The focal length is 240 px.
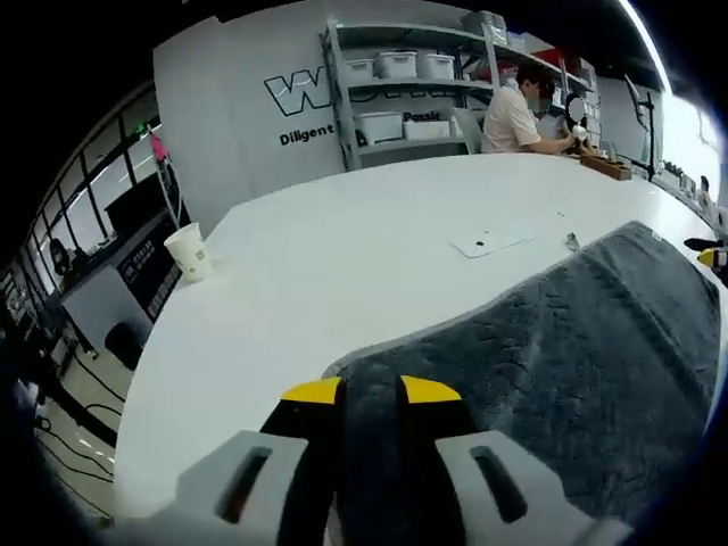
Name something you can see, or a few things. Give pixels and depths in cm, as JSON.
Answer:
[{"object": "paper cup", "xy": [188, 250], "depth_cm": 30.7}, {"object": "white table", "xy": [340, 262], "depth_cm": 30.9}, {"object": "flat white card", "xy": [489, 242], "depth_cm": 29.2}]

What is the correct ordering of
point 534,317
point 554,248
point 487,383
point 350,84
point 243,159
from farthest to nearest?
point 243,159 → point 350,84 → point 554,248 → point 534,317 → point 487,383

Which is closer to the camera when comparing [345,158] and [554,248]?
[554,248]

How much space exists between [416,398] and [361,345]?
0.370 feet

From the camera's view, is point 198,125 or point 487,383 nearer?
point 487,383

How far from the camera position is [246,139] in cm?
182.5

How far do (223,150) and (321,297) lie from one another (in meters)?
2.292

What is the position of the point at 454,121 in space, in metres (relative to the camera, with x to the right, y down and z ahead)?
(0.856, -1.511, 1.943)

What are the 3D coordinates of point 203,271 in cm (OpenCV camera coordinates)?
(-27.8, -0.2, 33.4)

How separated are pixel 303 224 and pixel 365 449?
0.397 meters

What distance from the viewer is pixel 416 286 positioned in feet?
0.813

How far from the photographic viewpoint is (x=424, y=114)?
86.39 inches

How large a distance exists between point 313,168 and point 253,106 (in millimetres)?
934

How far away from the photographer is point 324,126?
2.029 m

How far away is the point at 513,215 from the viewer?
1.150ft

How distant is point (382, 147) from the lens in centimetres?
179.7

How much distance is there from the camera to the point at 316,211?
1.606ft

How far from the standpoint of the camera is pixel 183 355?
201 mm
